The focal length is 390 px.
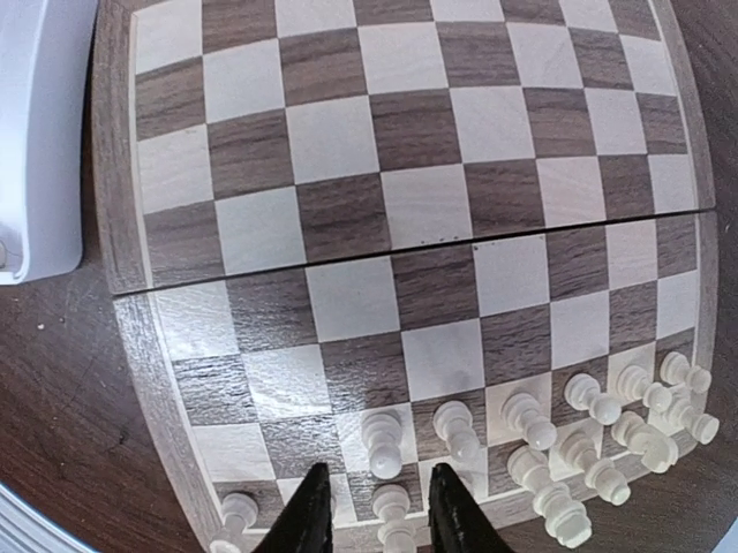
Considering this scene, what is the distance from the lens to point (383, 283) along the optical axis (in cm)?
14.1

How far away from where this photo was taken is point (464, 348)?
146 millimetres

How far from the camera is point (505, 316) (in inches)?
5.72

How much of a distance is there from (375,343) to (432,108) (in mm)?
89

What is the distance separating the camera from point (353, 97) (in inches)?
5.22

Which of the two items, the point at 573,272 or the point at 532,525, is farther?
the point at 532,525

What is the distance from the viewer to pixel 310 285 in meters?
0.14

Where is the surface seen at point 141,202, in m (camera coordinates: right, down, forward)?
(-0.090, -0.027, 0.131)

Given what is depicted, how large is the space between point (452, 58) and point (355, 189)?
6.4cm

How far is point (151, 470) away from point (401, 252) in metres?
0.18

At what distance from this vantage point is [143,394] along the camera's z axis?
0.14 m

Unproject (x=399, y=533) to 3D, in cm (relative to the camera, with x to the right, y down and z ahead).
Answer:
(0.9, 9.8, 12.5)

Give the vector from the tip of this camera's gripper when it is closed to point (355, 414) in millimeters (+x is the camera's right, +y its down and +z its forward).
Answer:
(-9, 1, 54)

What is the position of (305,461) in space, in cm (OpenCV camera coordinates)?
(-2.9, 7.8, 14.8)

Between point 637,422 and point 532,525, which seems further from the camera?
point 532,525

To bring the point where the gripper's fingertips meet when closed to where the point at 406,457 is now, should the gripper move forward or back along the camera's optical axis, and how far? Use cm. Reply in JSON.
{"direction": "forward", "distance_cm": 5.9}

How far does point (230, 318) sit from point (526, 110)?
0.456ft

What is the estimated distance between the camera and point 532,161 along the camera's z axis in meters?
0.14

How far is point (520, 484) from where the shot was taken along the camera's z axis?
0.14 m

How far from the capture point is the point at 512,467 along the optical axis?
0.490 feet

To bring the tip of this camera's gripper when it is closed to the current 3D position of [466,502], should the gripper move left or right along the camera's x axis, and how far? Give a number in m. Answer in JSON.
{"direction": "right", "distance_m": 0.017}

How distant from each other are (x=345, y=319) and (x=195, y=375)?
0.07 metres

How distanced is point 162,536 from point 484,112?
28.3cm

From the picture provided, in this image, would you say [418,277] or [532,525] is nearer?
[418,277]

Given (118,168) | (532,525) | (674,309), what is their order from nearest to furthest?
(118,168) → (674,309) → (532,525)

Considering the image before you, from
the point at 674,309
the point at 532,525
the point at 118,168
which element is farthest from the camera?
the point at 532,525

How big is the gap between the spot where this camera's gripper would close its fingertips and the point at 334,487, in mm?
72
